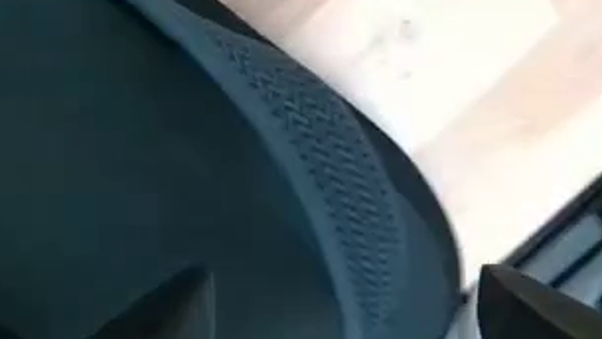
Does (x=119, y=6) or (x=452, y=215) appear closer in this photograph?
(x=119, y=6)

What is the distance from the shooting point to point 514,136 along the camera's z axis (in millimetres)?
242

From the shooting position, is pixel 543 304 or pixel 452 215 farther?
pixel 452 215

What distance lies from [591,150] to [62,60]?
0.218 metres

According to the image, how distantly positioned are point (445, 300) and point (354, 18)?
0.358 feet

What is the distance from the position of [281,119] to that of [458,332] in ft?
0.617

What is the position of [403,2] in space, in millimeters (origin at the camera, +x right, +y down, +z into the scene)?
(30, -49, 188)

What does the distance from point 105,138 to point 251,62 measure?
1.85 inches

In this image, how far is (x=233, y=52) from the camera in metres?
0.118

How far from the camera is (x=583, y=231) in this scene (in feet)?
0.963

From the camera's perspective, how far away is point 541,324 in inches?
3.37

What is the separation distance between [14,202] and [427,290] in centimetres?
13.8

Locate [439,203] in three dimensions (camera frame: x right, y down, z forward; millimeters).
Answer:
(48, 12, 225)

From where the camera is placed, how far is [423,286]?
0.220 m

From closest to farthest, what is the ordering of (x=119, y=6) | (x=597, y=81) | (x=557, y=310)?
(x=557, y=310) < (x=119, y=6) < (x=597, y=81)

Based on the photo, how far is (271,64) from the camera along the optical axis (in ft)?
0.413

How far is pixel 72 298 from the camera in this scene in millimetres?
164

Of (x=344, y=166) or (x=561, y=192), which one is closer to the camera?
(x=344, y=166)

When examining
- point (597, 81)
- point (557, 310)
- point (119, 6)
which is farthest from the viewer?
point (597, 81)

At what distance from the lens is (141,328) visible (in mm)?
79

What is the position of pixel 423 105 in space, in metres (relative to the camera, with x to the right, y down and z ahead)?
(0.040, -0.021, 0.213)

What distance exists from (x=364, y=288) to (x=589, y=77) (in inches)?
6.12

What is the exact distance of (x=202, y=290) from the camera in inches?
3.72
